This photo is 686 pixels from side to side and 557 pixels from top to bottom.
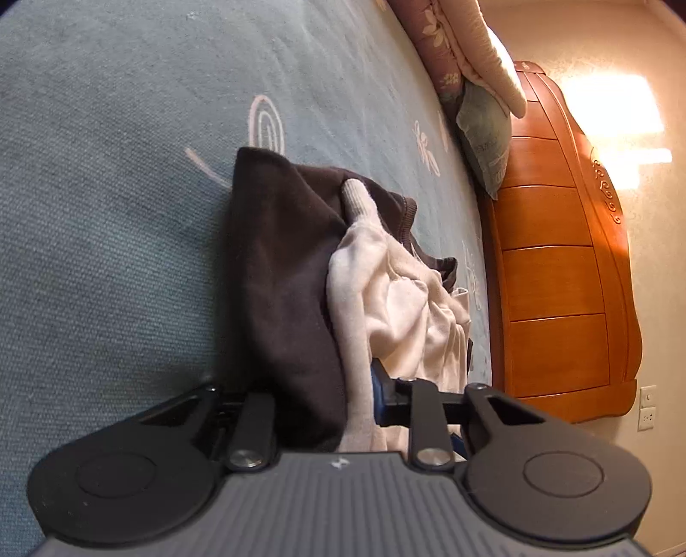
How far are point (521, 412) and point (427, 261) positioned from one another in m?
0.289

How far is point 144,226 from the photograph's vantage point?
0.081 m

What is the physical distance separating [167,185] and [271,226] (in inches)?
1.59

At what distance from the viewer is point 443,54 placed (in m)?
0.680

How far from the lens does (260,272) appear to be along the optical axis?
0.105 metres

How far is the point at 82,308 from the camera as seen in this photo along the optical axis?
63 millimetres

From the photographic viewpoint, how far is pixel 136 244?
0.258 feet

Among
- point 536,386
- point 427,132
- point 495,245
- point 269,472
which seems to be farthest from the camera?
point 495,245

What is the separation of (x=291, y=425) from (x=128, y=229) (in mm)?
80

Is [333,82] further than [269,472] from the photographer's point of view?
Yes

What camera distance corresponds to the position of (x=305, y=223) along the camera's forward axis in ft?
0.419

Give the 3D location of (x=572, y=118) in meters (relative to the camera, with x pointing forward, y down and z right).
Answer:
(1.068, -0.823, 1.142)

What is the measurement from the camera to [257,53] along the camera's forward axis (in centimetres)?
13.0

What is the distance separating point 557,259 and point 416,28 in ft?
2.924

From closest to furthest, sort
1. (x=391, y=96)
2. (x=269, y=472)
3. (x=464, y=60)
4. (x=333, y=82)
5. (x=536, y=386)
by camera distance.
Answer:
(x=269, y=472) < (x=333, y=82) < (x=391, y=96) < (x=464, y=60) < (x=536, y=386)

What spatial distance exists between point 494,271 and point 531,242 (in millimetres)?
187

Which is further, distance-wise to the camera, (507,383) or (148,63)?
(507,383)

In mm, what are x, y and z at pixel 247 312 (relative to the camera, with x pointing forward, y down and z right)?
(100, 9, -30)

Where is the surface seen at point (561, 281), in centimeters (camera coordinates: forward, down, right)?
(92.2, -1.6, 79.0)

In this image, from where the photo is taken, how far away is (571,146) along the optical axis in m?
1.036

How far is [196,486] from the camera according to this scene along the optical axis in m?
0.048

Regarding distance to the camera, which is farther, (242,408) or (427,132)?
(427,132)
